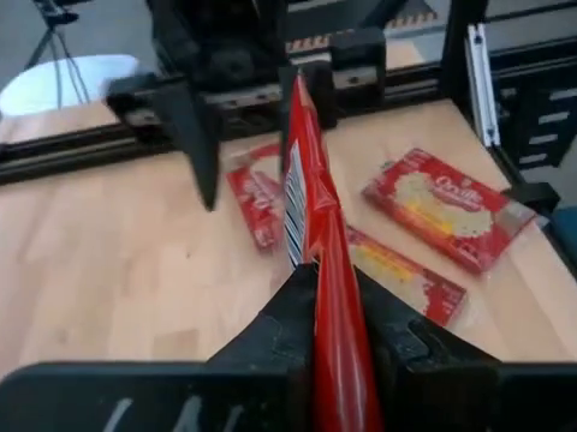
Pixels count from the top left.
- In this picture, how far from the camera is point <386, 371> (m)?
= 0.065
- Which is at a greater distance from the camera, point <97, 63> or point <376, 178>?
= point <97, 63>
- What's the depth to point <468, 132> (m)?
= 0.519
